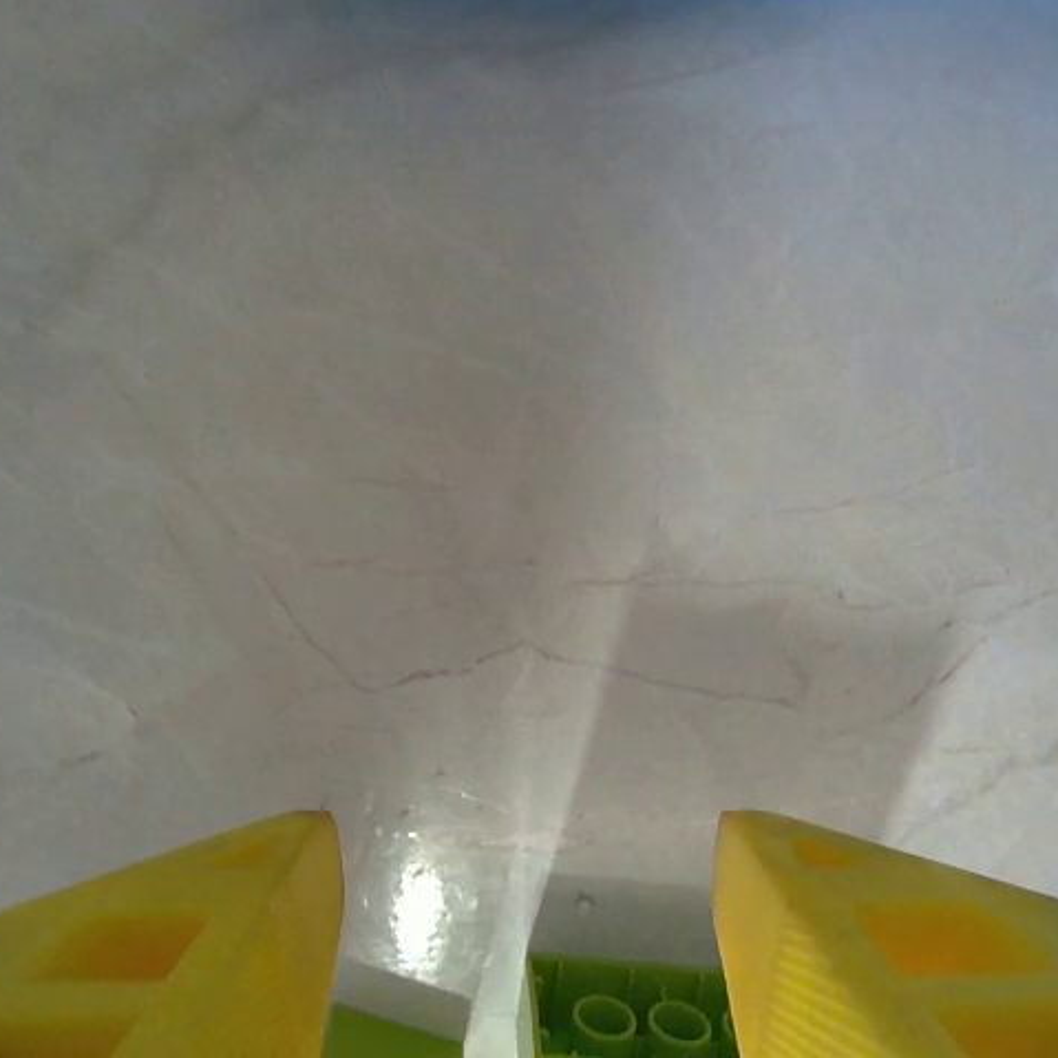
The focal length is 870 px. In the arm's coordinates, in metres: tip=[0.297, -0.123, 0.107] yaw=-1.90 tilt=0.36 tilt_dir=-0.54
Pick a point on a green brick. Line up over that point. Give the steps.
Green brick: pixel (626, 1017)
Spot straight below the gripper: (490, 655)
Gap right in the image ~ 0.026 m
Gap up in the image ~ -0.073 m
Image right, in the arm's axes = (cos(yaw), sin(yaw)) = (cos(-1.90), sin(-1.90)) = (-0.323, -0.946)
Image up, in the arm's axes = (-sin(yaw), cos(yaw)) = (0.946, -0.323)
Move = gap right * image right + gap up * image up = 0.026 * (-0.323, -0.946) + (-0.073) * (0.946, -0.323) = (-0.077, -0.001) m
Target = tip + move = (0.297, -0.123) + (-0.077, -0.001) = (0.220, -0.124) m
Distance to move = sqrt((-0.077)**2 + (-0.001)**2) = 0.077 m
Already lined up (within 0.02 m)? 0.077 >= 0.02, so no
